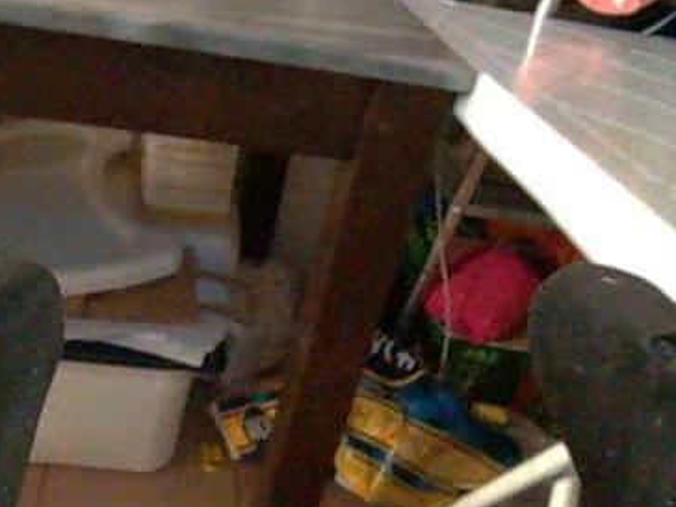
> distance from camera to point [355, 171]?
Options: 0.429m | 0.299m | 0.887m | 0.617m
0.617m
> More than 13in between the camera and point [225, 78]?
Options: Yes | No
Yes
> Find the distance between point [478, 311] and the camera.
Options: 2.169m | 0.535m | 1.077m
1.077m
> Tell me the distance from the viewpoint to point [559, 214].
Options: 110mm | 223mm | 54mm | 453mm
453mm
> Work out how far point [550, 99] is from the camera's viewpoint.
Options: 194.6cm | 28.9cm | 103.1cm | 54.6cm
54.6cm
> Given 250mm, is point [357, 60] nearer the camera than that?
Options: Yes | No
No
